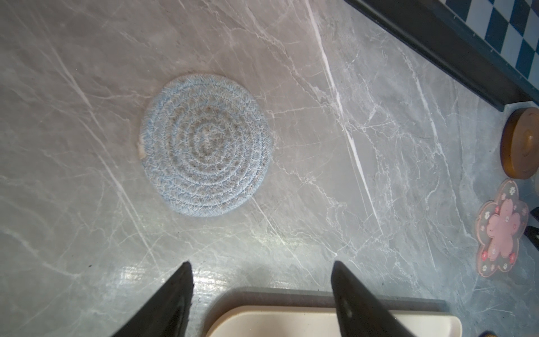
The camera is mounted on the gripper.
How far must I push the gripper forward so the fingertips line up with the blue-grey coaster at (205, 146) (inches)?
3.3
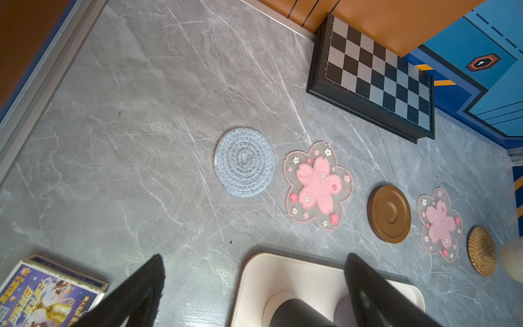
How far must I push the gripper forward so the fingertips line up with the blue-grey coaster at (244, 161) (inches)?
8.3
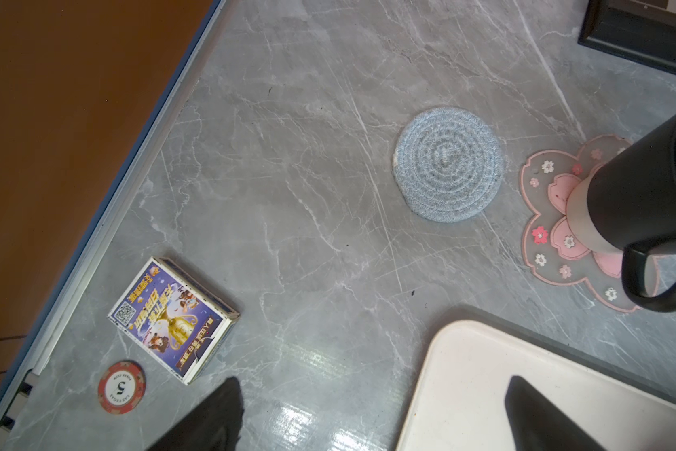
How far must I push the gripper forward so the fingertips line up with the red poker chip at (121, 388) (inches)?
3.8
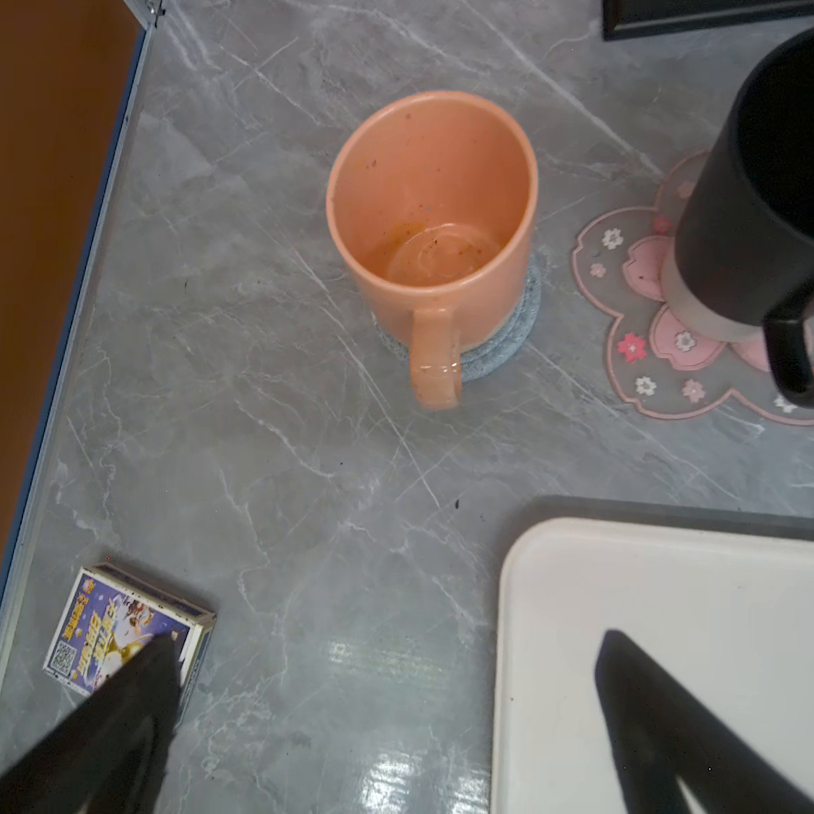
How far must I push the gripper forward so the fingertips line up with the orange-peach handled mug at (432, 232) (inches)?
9.1
